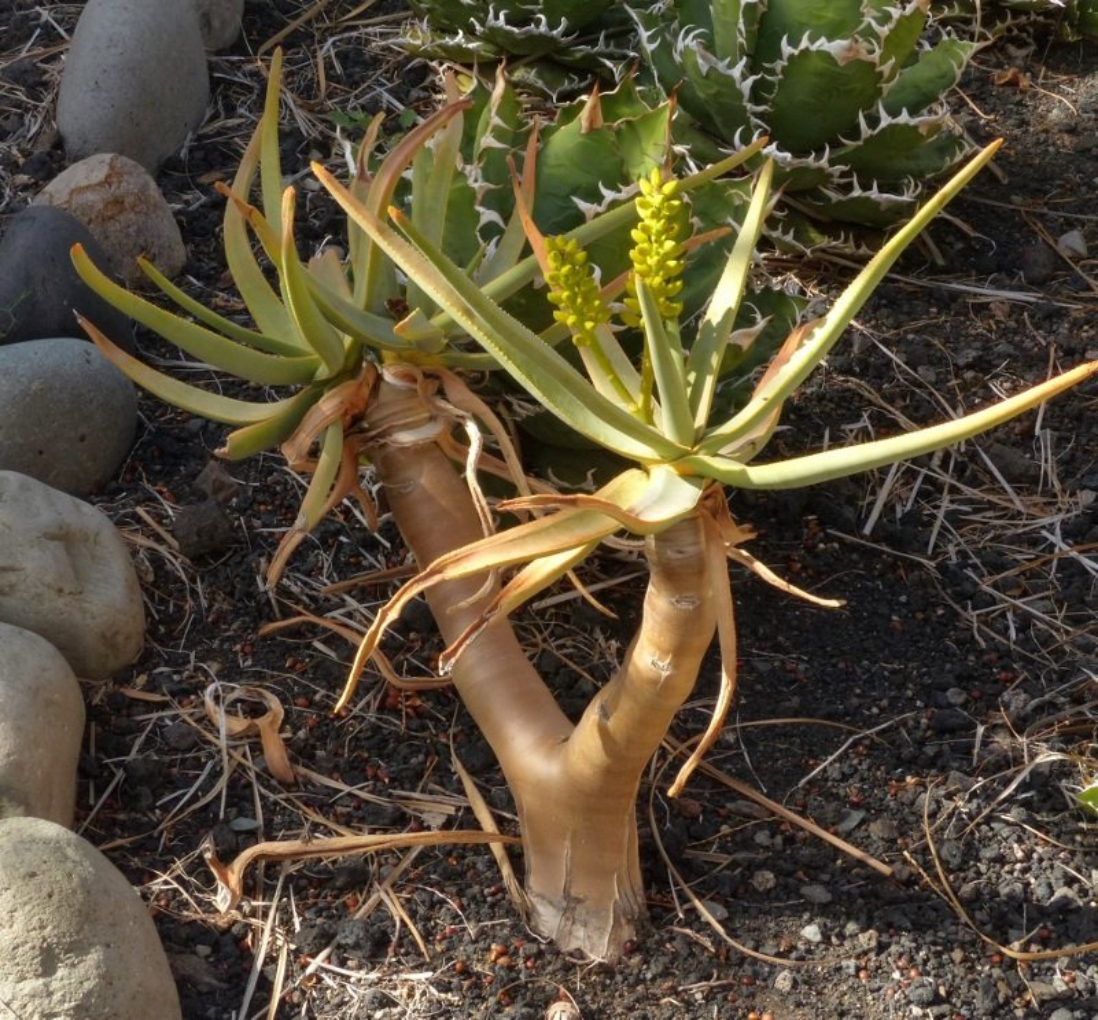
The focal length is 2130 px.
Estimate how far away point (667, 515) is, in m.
1.233
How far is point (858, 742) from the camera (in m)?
1.648
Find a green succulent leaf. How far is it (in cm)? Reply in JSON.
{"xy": [836, 317], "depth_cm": 124.2}
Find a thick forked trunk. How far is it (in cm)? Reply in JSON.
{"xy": [535, 726], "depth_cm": 150.5}
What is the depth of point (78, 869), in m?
1.428
